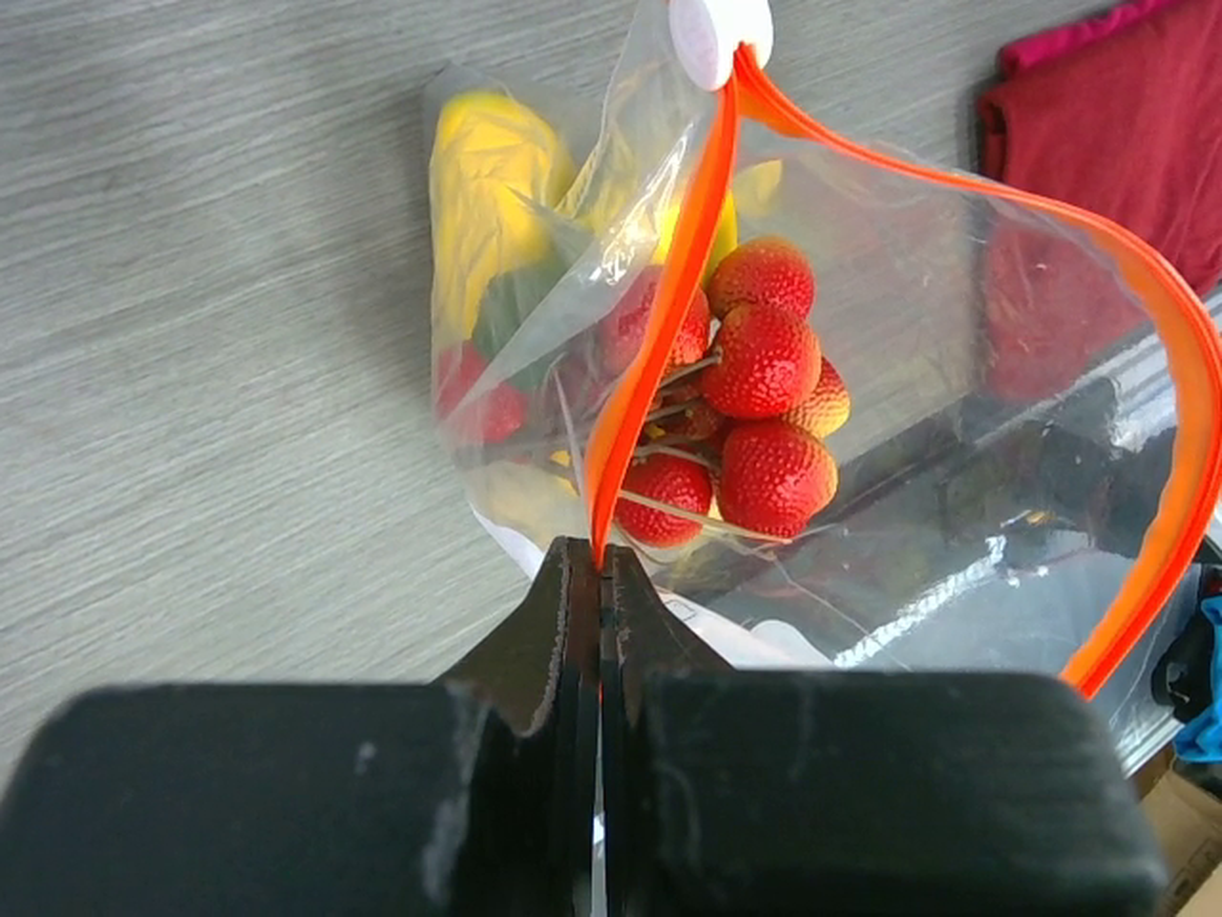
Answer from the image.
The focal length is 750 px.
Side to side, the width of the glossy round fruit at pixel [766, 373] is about 3.6 cm.
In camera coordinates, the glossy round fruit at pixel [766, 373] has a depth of 24.1 cm.
